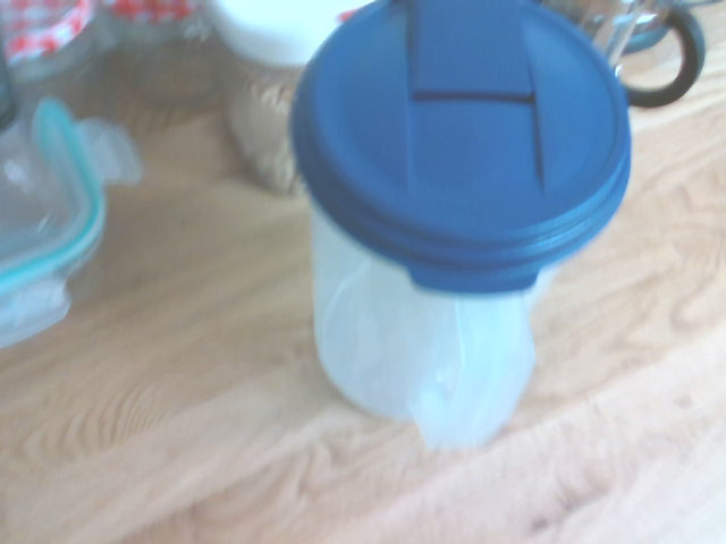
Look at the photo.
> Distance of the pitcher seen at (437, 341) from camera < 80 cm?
Yep.
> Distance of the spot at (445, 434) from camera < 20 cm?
Nope.
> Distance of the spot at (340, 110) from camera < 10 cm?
Nope.
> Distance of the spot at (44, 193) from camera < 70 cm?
Yep.
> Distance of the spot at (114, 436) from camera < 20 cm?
Nope.
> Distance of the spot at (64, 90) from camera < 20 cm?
Nope.
